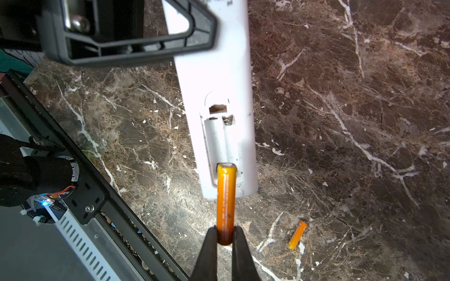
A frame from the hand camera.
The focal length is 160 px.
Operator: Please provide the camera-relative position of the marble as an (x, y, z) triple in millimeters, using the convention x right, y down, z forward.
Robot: 193, -36, 257
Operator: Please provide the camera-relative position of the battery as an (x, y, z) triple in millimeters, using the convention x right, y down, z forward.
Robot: 2, 27, 85
